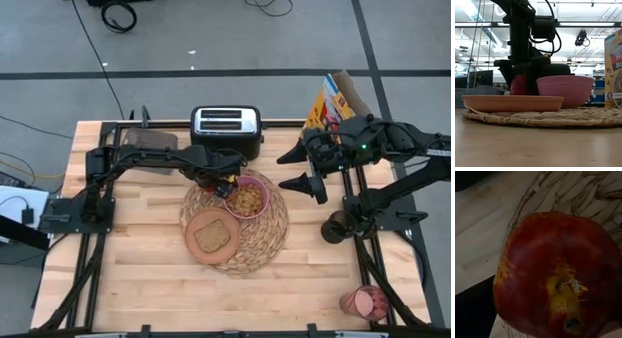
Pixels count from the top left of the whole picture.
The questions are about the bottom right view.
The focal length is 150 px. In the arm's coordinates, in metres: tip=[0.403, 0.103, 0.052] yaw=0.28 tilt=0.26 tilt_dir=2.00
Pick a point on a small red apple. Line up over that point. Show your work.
Small red apple: pixel (560, 275)
Spot straight below the gripper: (556, 282)
Error right in the image ≈ -0.001 m
Error up in the image ≈ 0.014 m
Image right, in the arm's axes = (cos(yaw), sin(yaw)) = (cos(0.28), sin(0.28)) = (0.961, 0.276)
Image up, in the arm's axes = (-sin(yaw), cos(yaw)) = (-0.276, 0.961)
Move = error right × image right + error up × image up = -0.001 × (0.961, 0.276) + 0.014 × (-0.276, 0.961) = (-0.005, 0.013) m
New position = tip + move = (0.403, 0.103) + (-0.005, 0.013) = (0.398, 0.116) m
Length of the move = √((-0.005)² + 0.013²) = 0.014 m
Already lined up (within 0.02 m)? 0.014 < 0.02, so yes
